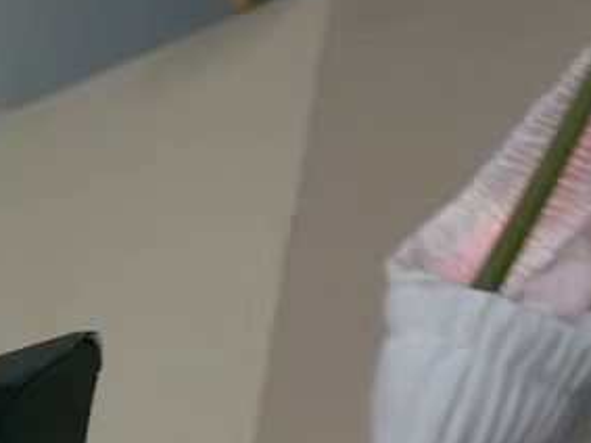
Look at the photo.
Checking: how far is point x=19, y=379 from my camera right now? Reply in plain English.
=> 7.8 centimetres from the camera.
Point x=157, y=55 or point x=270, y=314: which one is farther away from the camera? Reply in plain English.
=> Point x=157, y=55 is further.
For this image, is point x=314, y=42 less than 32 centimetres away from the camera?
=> no
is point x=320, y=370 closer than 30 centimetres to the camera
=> no
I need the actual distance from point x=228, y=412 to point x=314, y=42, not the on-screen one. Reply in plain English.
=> It comes to 33.8 centimetres.
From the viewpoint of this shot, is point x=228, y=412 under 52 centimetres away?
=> yes
